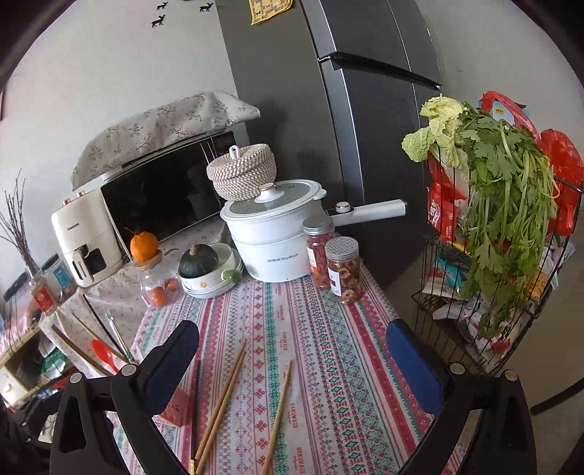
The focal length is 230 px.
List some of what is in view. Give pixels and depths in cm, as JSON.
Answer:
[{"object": "single chopstick", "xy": [279, 413], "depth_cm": 26.1}, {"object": "basket", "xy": [243, 175], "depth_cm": 46.2}]

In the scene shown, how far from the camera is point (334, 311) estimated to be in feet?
1.351

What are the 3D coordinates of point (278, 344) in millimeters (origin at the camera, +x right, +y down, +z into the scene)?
(-27, 154, 375)

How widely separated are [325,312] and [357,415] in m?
0.209

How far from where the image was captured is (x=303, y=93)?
533 mm

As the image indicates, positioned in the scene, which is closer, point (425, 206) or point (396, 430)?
point (396, 430)

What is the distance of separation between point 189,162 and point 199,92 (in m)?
0.471

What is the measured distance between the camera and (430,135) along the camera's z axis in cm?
23.8

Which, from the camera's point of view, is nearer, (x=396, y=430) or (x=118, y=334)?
(x=396, y=430)

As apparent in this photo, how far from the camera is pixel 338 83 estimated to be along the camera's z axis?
0.428m

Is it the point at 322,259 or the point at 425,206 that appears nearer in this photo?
the point at 322,259

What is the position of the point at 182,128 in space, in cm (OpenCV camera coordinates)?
(-31.3, -36.2, 50.3)

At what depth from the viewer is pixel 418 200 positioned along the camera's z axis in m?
0.788

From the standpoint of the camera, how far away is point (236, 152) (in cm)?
50.6

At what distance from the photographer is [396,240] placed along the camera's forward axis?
764 millimetres

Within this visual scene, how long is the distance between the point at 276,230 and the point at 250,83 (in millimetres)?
698

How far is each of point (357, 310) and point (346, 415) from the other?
203 millimetres

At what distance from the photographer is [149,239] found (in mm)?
485
